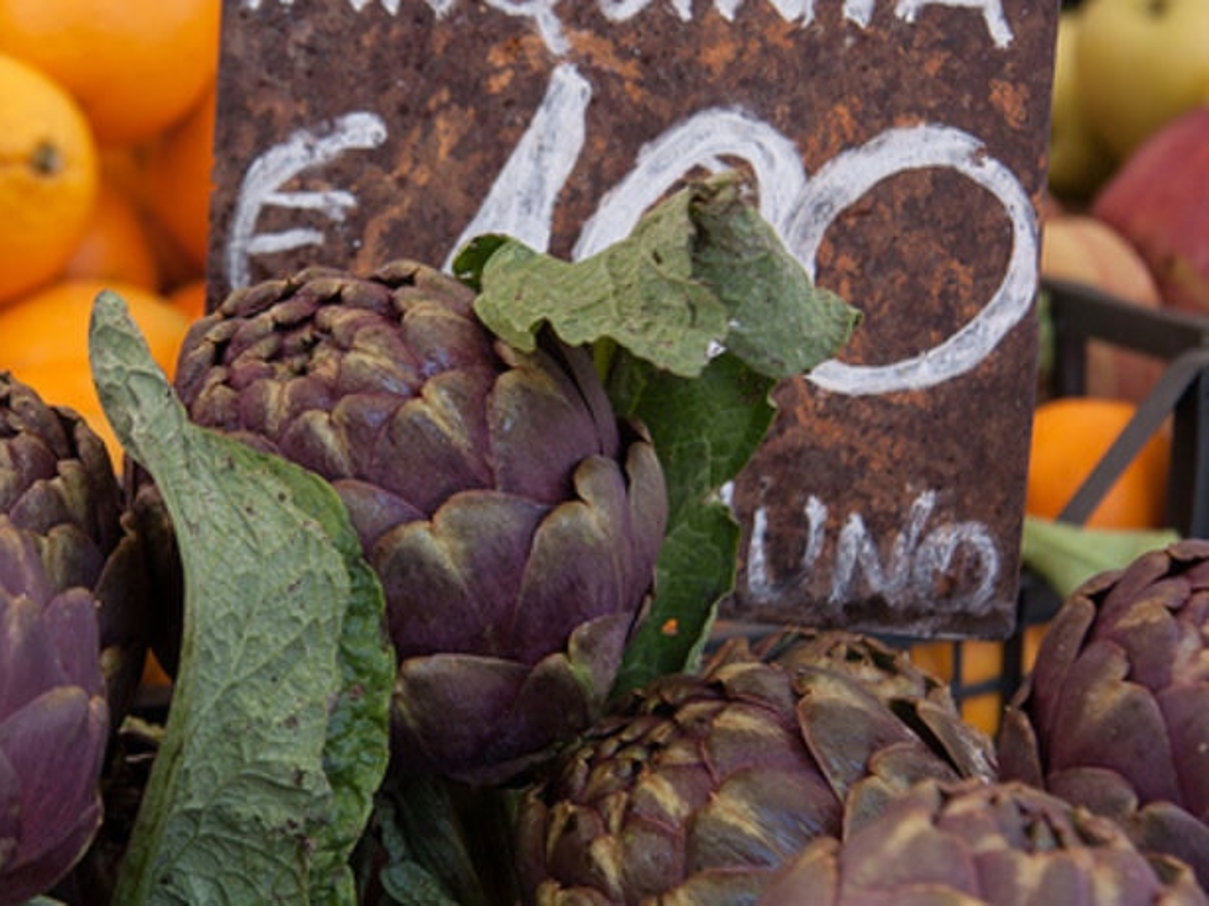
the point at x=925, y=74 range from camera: 89 centimeters.
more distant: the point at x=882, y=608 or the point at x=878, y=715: The point at x=882, y=608.
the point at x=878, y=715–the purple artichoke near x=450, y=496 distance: 10 centimeters.
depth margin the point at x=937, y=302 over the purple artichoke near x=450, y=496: 15 centimeters.
